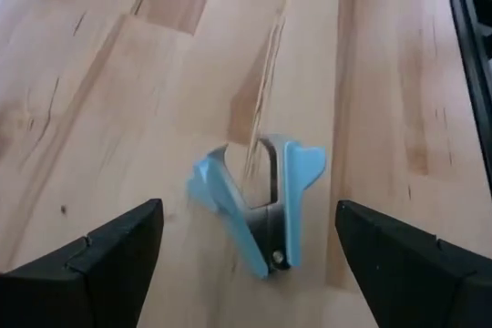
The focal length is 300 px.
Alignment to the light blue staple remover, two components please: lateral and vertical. Right: 6 mm and down: 7 mm
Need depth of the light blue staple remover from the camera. 116 mm
